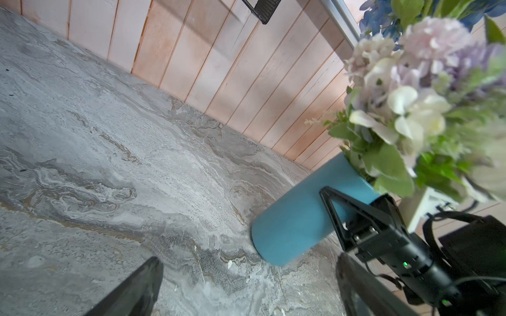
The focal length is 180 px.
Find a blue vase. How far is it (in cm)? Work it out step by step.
Pixel: (294, 223)
Edge pixels: (257, 251), (358, 174)
Apparent span = sqrt((358 - 257)**2 + (251 - 174)**2) = 127 px
True span ~ 20.6 cm
Depth = focal length * true span / apparent span = 180 * 20.6 / 127 = 29.2 cm
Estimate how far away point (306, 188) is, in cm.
27.7
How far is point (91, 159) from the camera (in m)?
0.247
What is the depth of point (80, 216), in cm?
20.3
